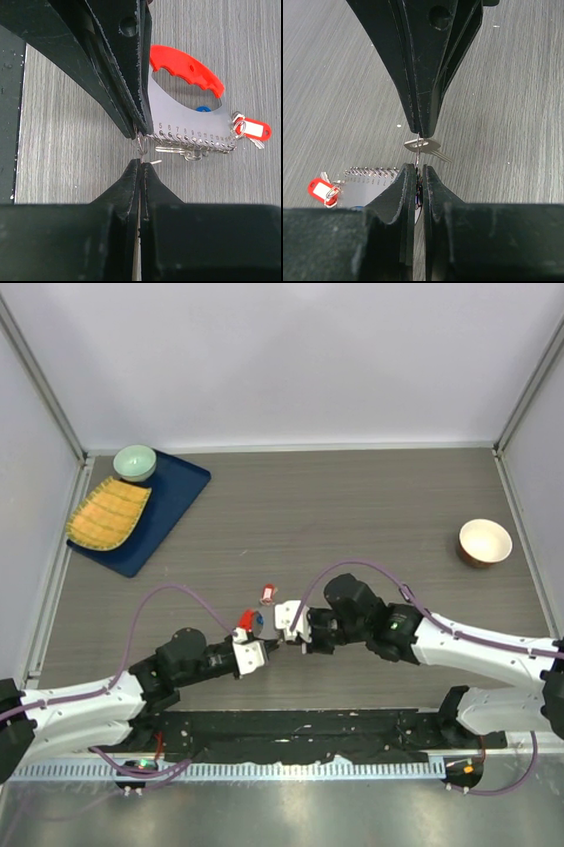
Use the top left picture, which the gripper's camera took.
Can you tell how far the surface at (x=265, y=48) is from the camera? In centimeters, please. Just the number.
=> 29
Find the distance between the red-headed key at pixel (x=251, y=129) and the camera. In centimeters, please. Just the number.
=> 27
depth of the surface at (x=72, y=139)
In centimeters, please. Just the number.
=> 24
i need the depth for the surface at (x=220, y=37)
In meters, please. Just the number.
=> 0.28
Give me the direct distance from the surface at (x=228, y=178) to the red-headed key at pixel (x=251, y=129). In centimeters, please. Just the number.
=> 7
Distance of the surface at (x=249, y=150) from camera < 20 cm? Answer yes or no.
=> no
